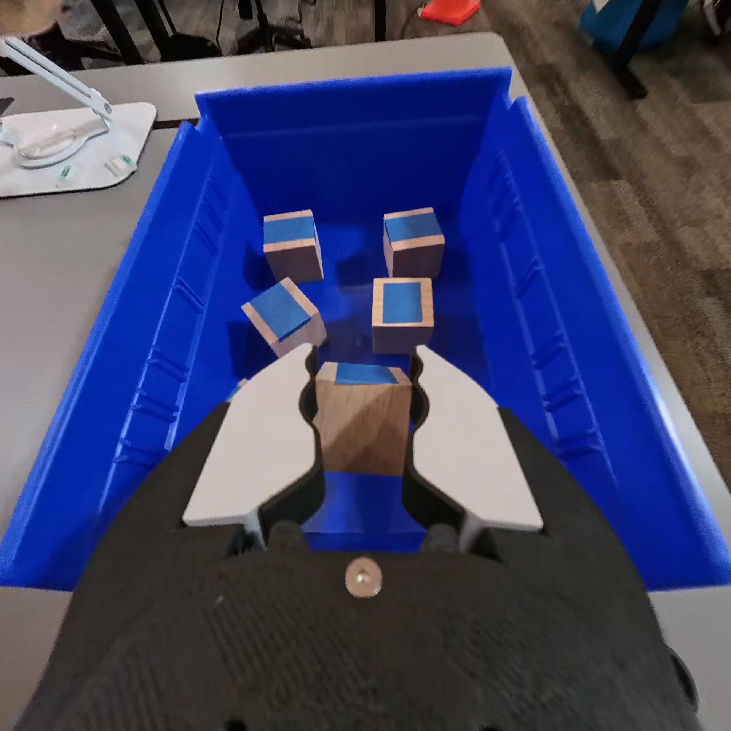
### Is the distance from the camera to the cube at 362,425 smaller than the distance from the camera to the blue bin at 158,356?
Yes

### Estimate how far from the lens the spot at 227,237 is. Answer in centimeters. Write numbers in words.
Twenty-three centimetres

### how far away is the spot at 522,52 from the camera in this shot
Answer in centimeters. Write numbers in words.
One hundred seventy-nine centimetres

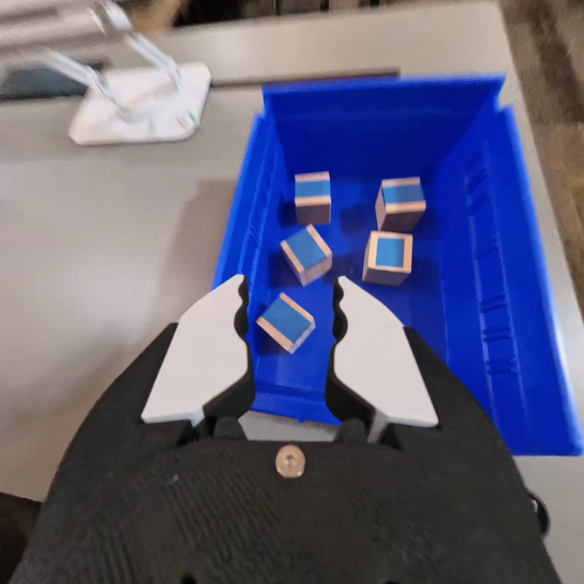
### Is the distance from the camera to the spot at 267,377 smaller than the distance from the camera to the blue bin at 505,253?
No

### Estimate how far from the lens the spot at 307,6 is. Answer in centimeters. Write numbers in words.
One hundred seventy centimetres

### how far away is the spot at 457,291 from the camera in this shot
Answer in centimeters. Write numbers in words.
Twenty-three centimetres

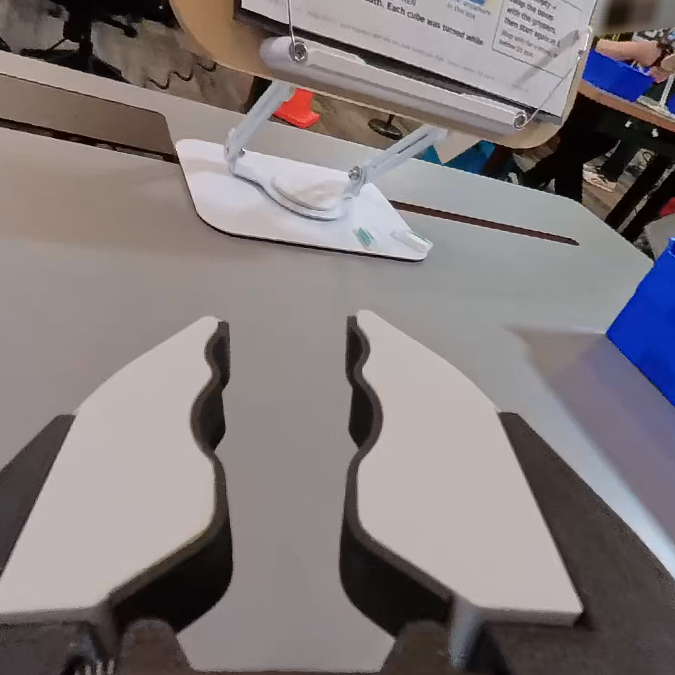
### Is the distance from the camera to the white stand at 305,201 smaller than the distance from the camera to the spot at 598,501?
No

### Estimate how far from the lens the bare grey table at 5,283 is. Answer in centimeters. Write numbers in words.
Twenty-eight centimetres

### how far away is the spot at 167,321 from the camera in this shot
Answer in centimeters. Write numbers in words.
Thirty-one centimetres

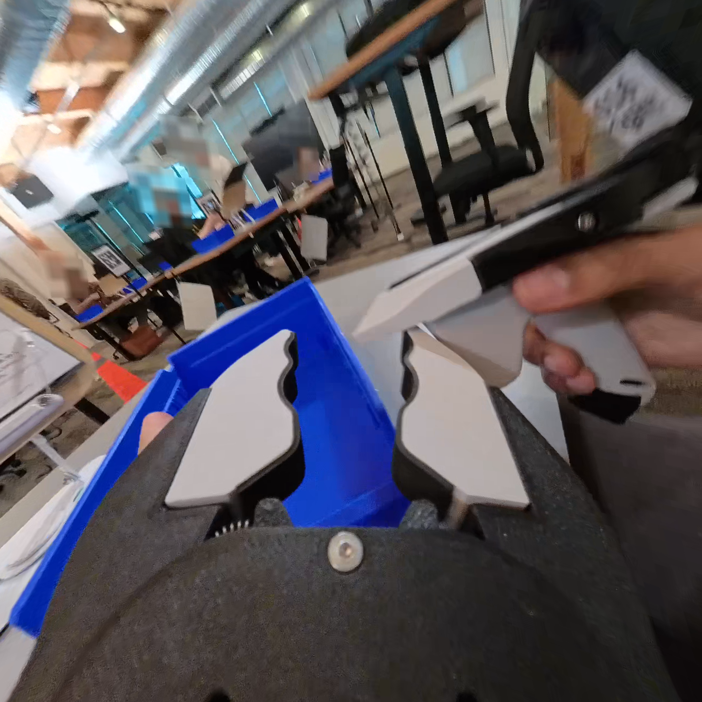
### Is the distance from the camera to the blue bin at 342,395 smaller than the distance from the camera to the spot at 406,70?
Yes

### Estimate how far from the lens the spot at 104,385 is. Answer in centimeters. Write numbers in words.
Three hundred sixty-seven centimetres

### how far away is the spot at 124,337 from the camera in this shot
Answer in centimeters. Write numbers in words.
Three hundred ninety-three centimetres

